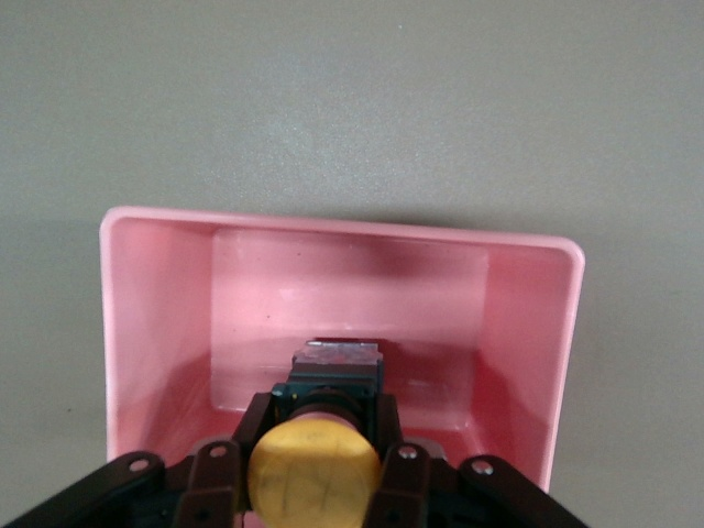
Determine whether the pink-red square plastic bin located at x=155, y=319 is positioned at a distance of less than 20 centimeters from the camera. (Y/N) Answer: Y.
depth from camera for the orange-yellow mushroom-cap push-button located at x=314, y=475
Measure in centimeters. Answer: I'd say 11.4 centimeters.
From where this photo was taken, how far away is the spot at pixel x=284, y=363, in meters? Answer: Close to 0.206 meters.
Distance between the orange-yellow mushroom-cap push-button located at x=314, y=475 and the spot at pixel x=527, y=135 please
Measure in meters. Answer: I'd say 0.161 meters.
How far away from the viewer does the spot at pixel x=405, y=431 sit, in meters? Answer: Around 0.207 meters.
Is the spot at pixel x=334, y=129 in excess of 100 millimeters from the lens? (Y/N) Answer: Y.
